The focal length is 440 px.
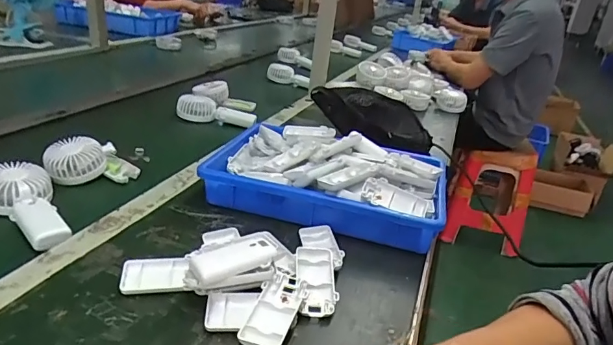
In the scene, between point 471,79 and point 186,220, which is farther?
point 471,79

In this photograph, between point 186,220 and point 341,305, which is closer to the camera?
point 341,305

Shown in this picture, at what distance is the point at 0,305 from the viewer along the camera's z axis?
1.521ft

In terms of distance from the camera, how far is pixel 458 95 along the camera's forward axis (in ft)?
4.60

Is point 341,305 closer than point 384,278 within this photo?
Yes

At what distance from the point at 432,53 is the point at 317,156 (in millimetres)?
1798

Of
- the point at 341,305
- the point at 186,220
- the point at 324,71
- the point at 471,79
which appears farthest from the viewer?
the point at 471,79

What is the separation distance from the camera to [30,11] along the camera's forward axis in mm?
1582

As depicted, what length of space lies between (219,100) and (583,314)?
1.03 metres

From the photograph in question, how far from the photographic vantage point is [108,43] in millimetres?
1762

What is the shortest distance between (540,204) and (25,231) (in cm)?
266.3

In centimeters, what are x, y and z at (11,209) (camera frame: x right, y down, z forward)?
(-40.3, 5.1, 61.7)

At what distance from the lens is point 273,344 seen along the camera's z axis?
42.2cm

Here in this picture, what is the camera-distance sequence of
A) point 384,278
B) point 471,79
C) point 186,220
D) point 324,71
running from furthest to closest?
1. point 471,79
2. point 324,71
3. point 186,220
4. point 384,278

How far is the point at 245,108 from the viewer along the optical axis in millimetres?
1237

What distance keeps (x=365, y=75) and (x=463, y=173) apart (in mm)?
961

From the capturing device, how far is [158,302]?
19.29 inches

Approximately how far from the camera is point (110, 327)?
17.66 inches

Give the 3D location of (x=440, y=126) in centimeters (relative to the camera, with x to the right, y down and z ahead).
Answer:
(40.5, -13.9, 129.8)

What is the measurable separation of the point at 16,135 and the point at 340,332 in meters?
0.81

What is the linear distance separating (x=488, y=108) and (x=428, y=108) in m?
0.66

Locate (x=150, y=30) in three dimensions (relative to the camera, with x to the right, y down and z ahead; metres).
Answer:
(-0.745, -0.680, 2.151)

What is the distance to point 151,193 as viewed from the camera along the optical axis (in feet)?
2.29
